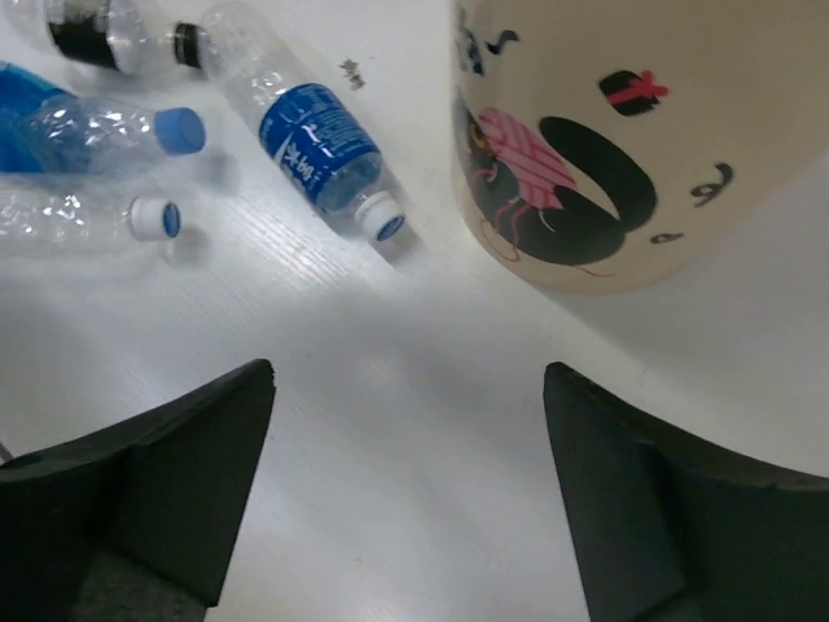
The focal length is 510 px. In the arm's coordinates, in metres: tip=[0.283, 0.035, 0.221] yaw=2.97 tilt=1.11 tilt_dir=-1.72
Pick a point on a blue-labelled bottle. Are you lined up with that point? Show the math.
Blue-labelled bottle: pixel (317, 149)
Spot straight below the gripper: (431, 407)
Error right in the picture: about -0.073 m
Error up in the picture: about 0.162 m
Picture right, in the arm's axes = (cos(yaw), sin(yaw)) = (cos(2.97), sin(2.97)) = (-0.985, 0.171)
Picture up, in the arm's axes = (-sin(yaw), cos(yaw)) = (-0.171, -0.985)
Move = error right * picture right + error up * picture up = -0.073 * (-0.985, 0.171) + 0.162 * (-0.171, -0.985) = (0.044, -0.172) m
New position = tip + move = (0.283, 0.035) + (0.044, -0.172) = (0.327, -0.137) m
Length of the move = sqrt(0.044^2 + (-0.172)^2) = 0.178 m
Lined up (within 0.02 m)? 0.178 >= 0.02, so no
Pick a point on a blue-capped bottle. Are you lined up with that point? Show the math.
Blue-capped bottle: pixel (91, 130)
Spot straight below the gripper: (431, 407)
Error right in the picture: about -0.245 m
Error up in the picture: about 0.192 m
Picture right, in the arm's axes = (cos(yaw), sin(yaw)) = (cos(2.97), sin(2.97)) = (-0.985, 0.171)
Picture up, in the arm's axes = (-sin(yaw), cos(yaw)) = (-0.171, -0.985)
Move = error right * picture right + error up * picture up = -0.245 * (-0.985, 0.171) + 0.192 * (-0.171, -0.985) = (0.208, -0.231) m
New position = tip + move = (0.283, 0.035) + (0.208, -0.231) = (0.491, -0.196) m
Length of the move = sqrt(0.208^2 + (-0.231)^2) = 0.311 m
Lined up (within 0.02 m)? 0.311 >= 0.02, so no
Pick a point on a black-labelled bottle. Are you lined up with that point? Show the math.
Black-labelled bottle: pixel (104, 29)
Spot straight below the gripper: (431, 407)
Error right in the picture: about -0.245 m
Error up in the picture: about 0.274 m
Picture right, in the arm's axes = (cos(yaw), sin(yaw)) = (cos(2.97), sin(2.97)) = (-0.985, 0.171)
Picture up, in the arm's axes = (-sin(yaw), cos(yaw)) = (-0.171, -0.985)
Move = error right * picture right + error up * picture up = -0.245 * (-0.985, 0.171) + 0.274 * (-0.171, -0.985) = (0.194, -0.312) m
New position = tip + move = (0.283, 0.035) + (0.194, -0.312) = (0.477, -0.277) m
Length of the move = sqrt(0.194^2 + (-0.312)^2) = 0.367 m
Lined up (within 0.02 m)? 0.367 >= 0.02, so no
